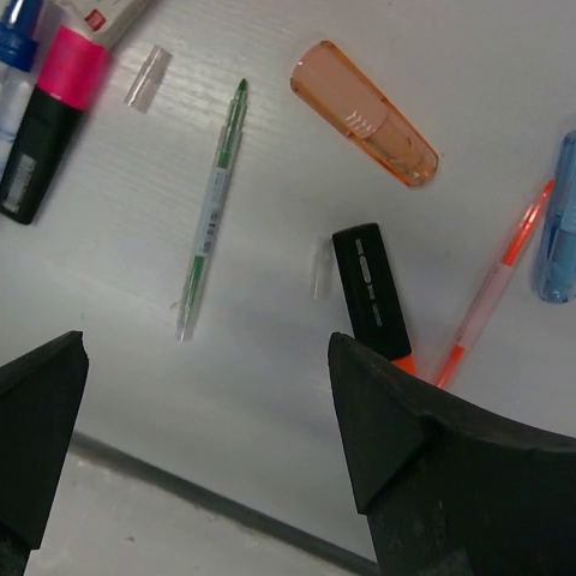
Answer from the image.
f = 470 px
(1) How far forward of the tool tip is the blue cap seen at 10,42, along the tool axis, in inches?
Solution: Around 6.1 inches forward.
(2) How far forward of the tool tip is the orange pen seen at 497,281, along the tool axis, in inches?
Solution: Around 3.1 inches forward.
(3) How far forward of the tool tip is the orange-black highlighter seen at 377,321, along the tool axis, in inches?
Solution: Around 2.5 inches forward.
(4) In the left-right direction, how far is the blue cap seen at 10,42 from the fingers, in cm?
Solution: 10.0 centimeters left, approximately.
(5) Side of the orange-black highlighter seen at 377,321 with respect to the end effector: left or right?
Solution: right
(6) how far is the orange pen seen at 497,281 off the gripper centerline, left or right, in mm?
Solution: Something like 148 millimeters right.
